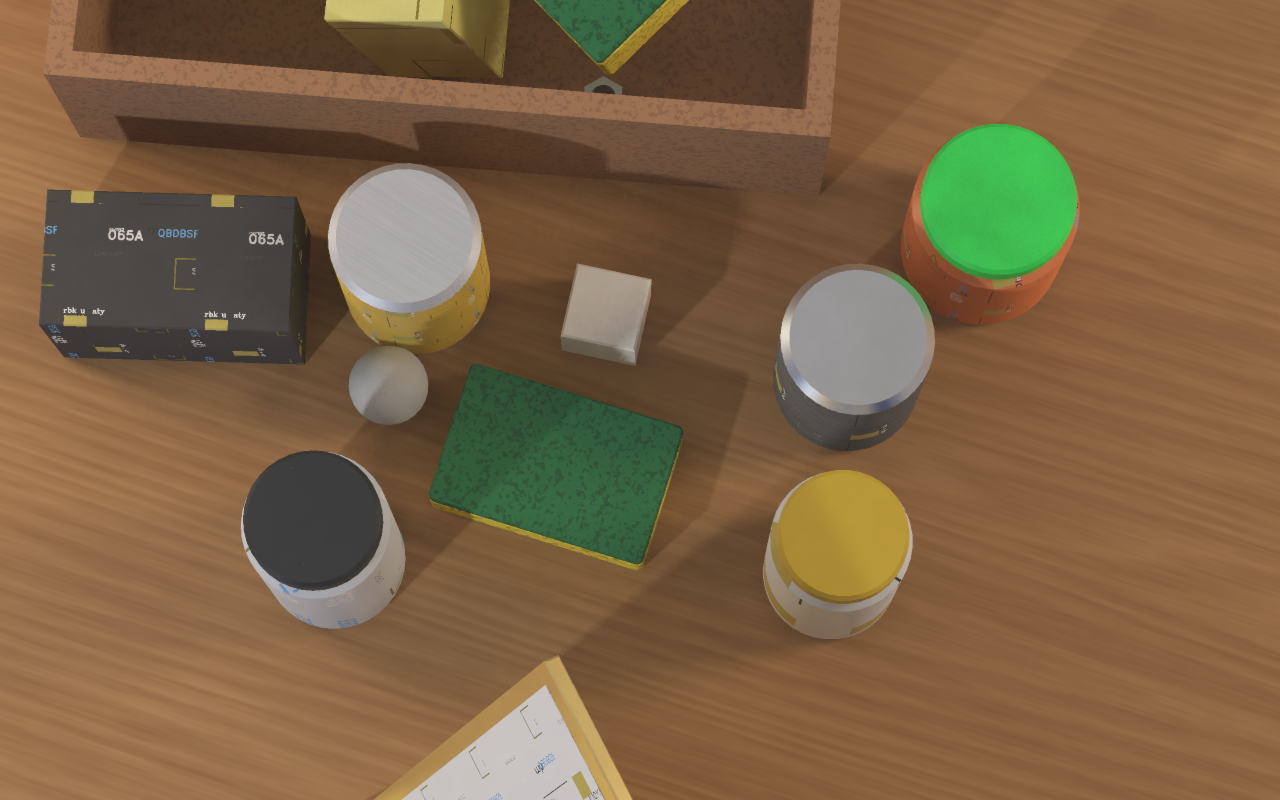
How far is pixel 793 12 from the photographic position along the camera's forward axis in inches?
75.60

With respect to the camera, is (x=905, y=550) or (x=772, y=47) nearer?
(x=905, y=550)

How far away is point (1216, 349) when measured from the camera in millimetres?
1890

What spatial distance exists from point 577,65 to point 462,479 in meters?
0.228

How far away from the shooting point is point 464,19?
1836 millimetres

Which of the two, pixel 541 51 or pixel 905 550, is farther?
pixel 541 51

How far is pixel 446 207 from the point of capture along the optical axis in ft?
5.877

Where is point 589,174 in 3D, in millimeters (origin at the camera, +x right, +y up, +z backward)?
(-26, 115, -1899)

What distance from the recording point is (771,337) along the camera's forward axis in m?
1.892

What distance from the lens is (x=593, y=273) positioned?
1859 millimetres

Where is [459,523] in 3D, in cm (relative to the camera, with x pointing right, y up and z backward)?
(-9.1, -6.2, -187.4)

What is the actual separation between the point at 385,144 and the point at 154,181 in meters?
0.126

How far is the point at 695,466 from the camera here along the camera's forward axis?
188.0cm

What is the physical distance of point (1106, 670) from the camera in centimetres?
186.0

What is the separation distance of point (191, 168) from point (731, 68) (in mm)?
282

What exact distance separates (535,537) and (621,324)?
115 millimetres
